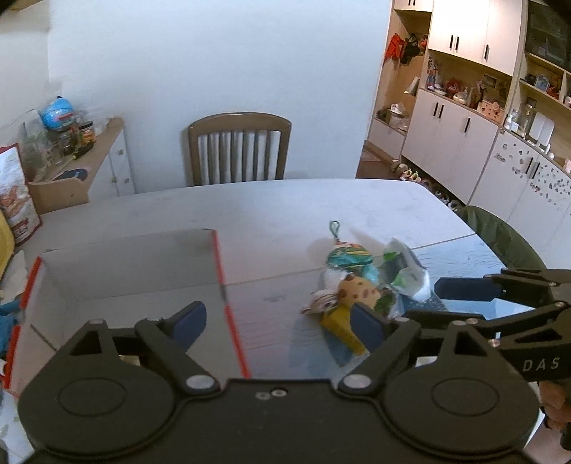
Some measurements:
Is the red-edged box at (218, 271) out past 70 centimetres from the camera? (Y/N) N
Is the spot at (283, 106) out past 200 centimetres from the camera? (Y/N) N
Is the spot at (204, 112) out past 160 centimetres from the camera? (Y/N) N
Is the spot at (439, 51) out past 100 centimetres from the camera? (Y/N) Y
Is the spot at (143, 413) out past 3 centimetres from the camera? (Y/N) Y
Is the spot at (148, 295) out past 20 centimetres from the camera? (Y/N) Y
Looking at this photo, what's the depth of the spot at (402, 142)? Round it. Approximately 251 centimetres
